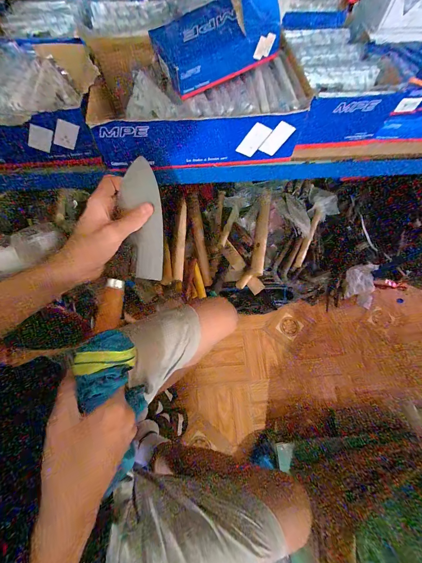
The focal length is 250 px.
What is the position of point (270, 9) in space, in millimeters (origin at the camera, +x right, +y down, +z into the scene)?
(74, -338, 310)

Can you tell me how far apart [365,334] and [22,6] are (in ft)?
4.470

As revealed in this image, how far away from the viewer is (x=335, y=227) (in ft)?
3.010

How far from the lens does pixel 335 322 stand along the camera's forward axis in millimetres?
1072

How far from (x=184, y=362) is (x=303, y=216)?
68.1 centimetres

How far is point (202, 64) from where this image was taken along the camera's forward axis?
1.173 ft

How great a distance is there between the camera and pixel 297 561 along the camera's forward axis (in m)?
0.636

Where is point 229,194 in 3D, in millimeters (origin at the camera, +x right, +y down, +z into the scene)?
(72, -333, 955)

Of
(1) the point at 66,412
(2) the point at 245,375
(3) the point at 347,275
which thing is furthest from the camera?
(2) the point at 245,375

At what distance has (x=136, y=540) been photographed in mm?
363

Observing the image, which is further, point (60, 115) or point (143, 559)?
point (143, 559)

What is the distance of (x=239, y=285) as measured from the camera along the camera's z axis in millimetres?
851

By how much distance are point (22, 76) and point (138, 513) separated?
66.0 cm

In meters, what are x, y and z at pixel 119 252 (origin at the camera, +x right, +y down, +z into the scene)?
(-0.114, -0.036, 0.311)

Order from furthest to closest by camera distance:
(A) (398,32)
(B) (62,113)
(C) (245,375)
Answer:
(C) (245,375), (A) (398,32), (B) (62,113)

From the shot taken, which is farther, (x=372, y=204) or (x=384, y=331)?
(x=384, y=331)

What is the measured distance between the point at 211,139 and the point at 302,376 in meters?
0.933

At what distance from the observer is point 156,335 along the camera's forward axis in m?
0.497

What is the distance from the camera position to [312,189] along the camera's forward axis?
907mm

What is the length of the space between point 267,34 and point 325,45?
0.147 meters

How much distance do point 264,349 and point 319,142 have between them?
2.618ft

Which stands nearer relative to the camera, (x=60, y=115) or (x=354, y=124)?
(x=60, y=115)

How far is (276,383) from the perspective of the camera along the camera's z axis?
39.45 inches
